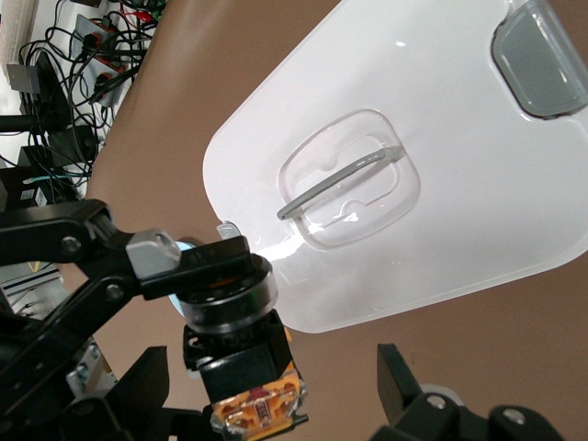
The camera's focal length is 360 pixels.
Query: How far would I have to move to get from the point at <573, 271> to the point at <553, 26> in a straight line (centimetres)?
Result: 25.2cm
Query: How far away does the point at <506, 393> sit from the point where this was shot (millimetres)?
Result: 416mm
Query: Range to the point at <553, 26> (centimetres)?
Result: 20.2cm
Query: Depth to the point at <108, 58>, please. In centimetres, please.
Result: 70.5cm
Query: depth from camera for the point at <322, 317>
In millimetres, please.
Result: 359mm
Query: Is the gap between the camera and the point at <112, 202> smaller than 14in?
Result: no
